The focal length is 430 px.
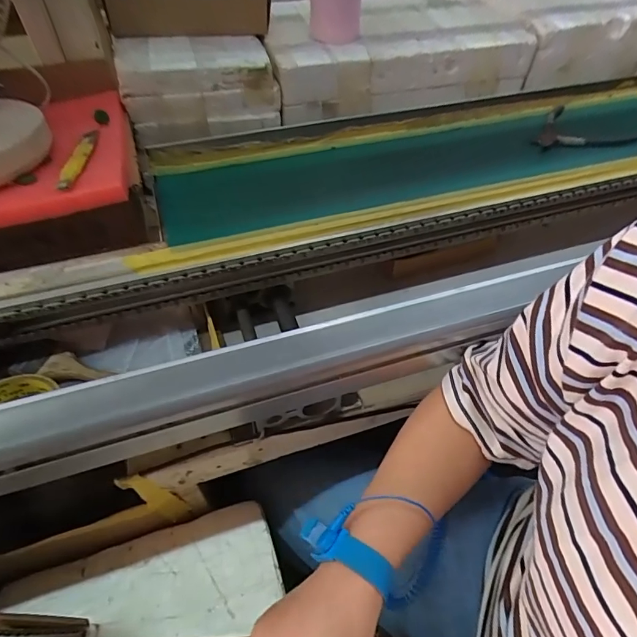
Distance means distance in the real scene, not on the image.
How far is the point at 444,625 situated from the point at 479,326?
274 millimetres

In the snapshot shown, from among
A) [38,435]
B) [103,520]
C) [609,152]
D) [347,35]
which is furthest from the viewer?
[347,35]

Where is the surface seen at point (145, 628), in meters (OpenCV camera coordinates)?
(-0.171, 0.307, 0.427)

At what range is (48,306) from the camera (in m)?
0.40

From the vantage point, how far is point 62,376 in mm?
434

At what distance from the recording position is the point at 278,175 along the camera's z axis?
20.50 inches

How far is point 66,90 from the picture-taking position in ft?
1.93

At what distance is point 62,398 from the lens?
12.83 inches

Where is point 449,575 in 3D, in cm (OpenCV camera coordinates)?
(12.1, 23.6, 39.6)

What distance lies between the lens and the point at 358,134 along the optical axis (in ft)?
1.94

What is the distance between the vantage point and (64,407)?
0.32 metres

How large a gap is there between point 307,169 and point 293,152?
5.7 centimetres

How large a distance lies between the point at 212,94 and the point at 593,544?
658 millimetres

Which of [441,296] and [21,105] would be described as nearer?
[441,296]

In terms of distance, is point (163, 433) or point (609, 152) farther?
point (609, 152)

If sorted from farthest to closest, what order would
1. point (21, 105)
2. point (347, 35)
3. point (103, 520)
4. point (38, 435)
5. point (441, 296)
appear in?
point (347, 35), point (21, 105), point (103, 520), point (441, 296), point (38, 435)

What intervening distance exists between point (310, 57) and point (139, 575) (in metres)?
0.70

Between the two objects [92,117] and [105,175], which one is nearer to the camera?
[105,175]

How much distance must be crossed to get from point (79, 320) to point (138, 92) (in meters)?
0.35

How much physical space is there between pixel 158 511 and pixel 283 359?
0.830 ft

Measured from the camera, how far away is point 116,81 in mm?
593

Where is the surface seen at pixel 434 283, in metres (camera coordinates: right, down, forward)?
(0.152, -0.046, 0.565)

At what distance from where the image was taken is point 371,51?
0.66 metres
